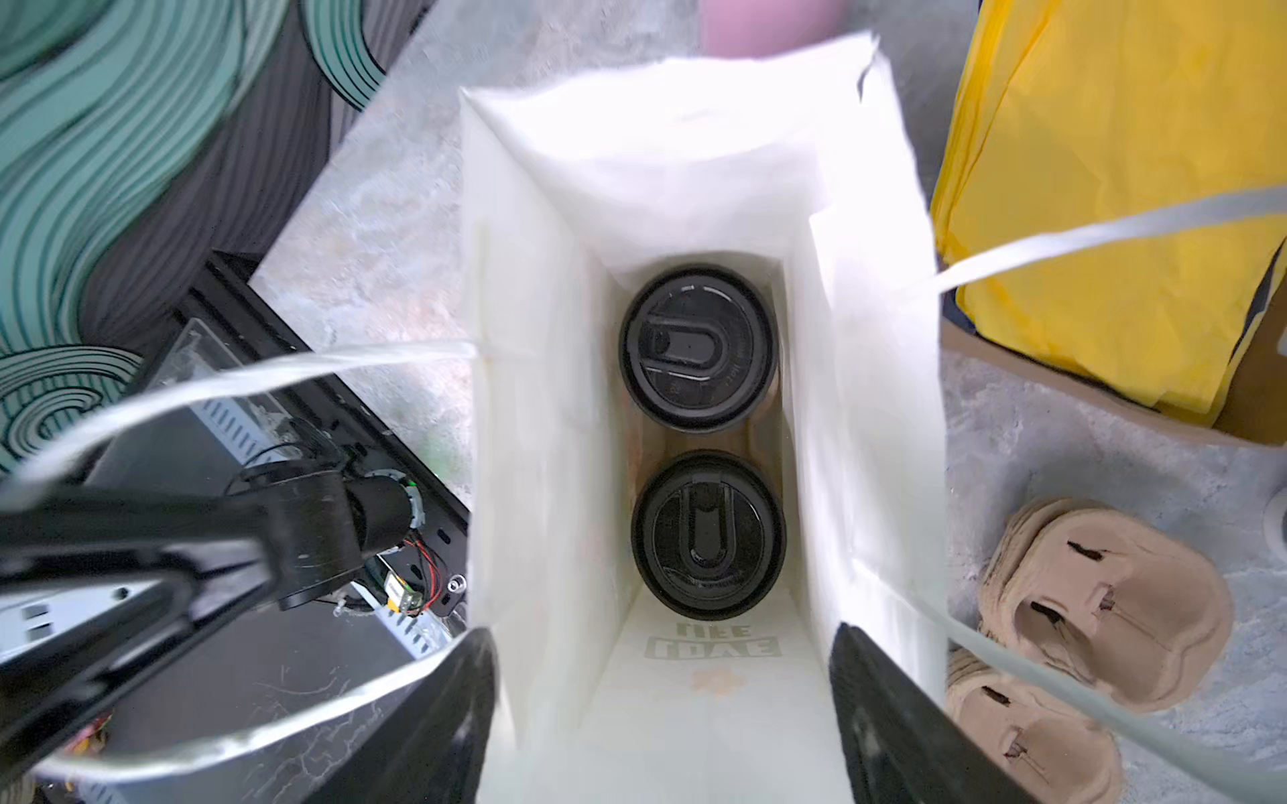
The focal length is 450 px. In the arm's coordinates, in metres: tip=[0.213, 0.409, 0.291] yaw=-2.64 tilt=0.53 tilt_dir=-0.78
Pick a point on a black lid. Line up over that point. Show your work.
Black lid: at (708, 534)
Where the gripper would land: (704, 507)
Offset right in the picture ≈ 0.002 m
Offset up in the picture ≈ -0.013 m
Picture right, in the arm's axes = (cos(yaw), sin(yaw)) = (cos(-2.64), sin(-2.64)) = (-0.877, -0.481)
Picture up, in the arm's axes = (-sin(yaw), cos(yaw)) = (0.481, -0.877)
Move = offset right × picture right + offset up × picture up = 0.002 × (-0.877, -0.481) + (-0.013) × (0.481, -0.877) = (-0.008, 0.010) m
Goal = tip + move = (0.213, 0.409) + (-0.008, 0.010) = (0.205, 0.419) m
Length of the move = √((-0.008)² + 0.010²) = 0.013 m
Lined up before the move (within 0.02 m)? 0.013 < 0.02, so yes
